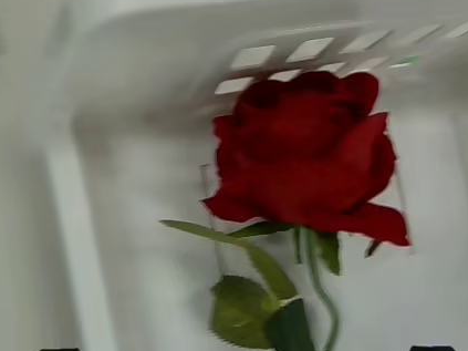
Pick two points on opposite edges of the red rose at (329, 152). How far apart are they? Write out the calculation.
Physical size ~ 7.5 cm
Edge pixels: (219, 139), (394, 160)
Apparent size = sqrt((394 - 219)**2 + (160 - 139)**2) = 176 px
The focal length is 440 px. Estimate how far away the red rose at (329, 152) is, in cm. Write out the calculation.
Depth = focal length * physical size / apparent size = 440 * 7.5 / 176 = 18.8 cm
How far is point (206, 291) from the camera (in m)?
0.223
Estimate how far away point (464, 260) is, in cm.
25.7
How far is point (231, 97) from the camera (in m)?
0.216
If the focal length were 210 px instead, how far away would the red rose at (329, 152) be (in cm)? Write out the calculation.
Depth = focal length * physical size / apparent size = 210 * 7.5 / 176 = 8.9 cm
